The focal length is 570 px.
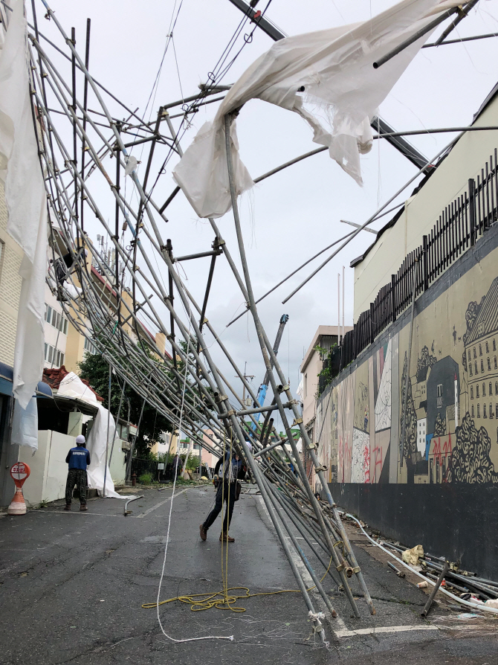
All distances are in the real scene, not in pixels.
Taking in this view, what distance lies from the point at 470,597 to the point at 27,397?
715 centimetres

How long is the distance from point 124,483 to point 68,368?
35.1ft

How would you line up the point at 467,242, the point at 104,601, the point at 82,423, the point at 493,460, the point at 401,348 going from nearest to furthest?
the point at 104,601 → the point at 493,460 → the point at 467,242 → the point at 401,348 → the point at 82,423

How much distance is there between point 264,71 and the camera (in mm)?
4848

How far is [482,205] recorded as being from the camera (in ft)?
23.9

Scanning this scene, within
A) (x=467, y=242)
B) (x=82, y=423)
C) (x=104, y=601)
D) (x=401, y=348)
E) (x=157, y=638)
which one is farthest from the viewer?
(x=82, y=423)

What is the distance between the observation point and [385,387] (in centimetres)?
1175

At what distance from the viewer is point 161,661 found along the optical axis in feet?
12.6

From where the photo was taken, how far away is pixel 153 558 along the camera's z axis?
7535 mm

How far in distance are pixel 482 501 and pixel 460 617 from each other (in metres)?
1.70

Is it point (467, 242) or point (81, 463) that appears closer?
point (467, 242)

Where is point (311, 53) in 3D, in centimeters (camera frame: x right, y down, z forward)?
(53, -234, 478)

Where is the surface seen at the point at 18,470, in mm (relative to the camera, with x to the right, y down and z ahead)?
(-4911, 2934, 12117)

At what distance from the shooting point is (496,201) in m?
6.91

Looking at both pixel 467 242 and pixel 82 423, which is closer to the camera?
pixel 467 242

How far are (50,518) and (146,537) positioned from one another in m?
3.27

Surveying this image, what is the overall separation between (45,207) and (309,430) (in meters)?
28.2

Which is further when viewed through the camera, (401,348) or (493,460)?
(401,348)

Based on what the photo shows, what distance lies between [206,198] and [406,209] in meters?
10.00

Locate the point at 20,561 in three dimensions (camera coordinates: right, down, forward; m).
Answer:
(-2.83, 2.84, 7.05)

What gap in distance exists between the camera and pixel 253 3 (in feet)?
20.0

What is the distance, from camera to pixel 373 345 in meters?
13.1

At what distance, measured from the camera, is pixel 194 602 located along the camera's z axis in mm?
5406
